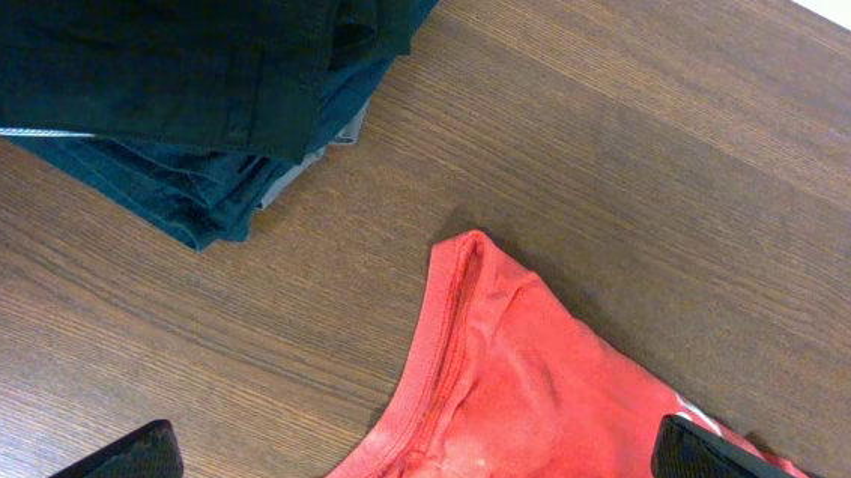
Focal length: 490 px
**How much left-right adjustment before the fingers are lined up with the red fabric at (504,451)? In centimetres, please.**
Right: 5.2 cm.

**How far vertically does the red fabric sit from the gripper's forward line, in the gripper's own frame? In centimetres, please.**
Down: 15.9 cm.

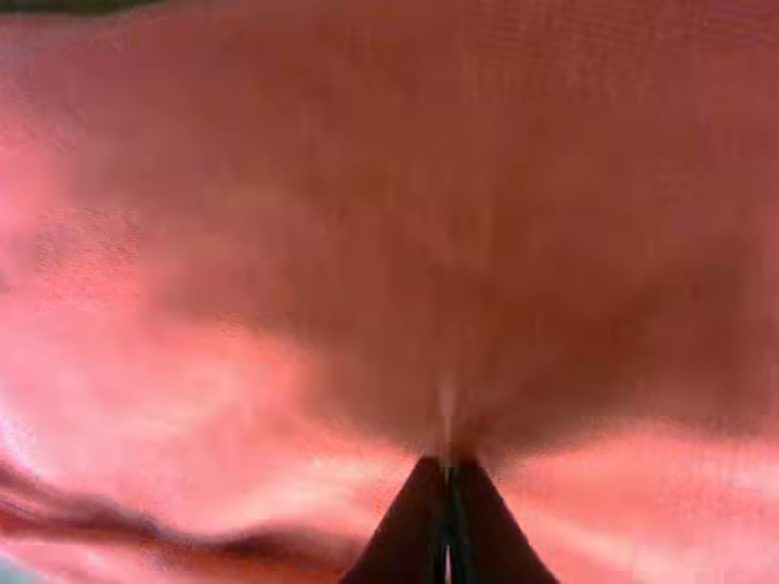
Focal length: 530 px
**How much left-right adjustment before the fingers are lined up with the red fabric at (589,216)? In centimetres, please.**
Right: 2.0 cm.

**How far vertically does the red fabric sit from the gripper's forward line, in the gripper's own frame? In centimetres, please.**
Up: 5.0 cm.

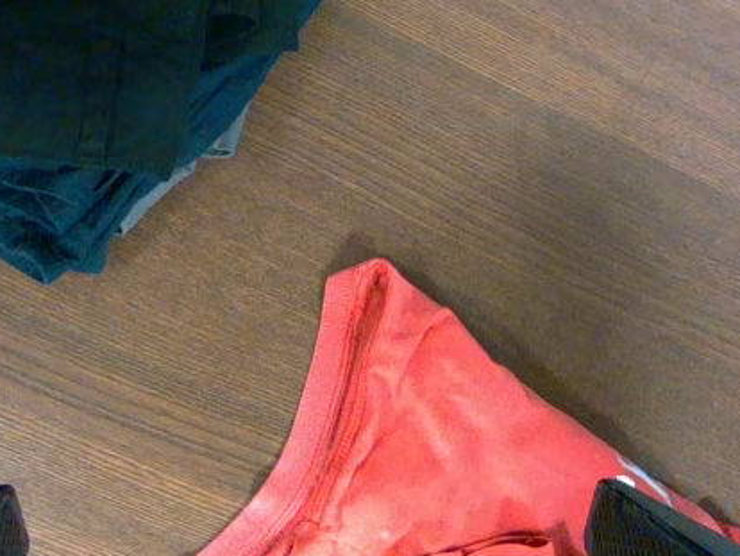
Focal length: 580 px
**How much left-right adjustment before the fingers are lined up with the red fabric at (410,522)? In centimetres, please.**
Right: 5.2 cm.

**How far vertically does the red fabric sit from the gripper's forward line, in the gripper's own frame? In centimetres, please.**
Down: 15.9 cm.

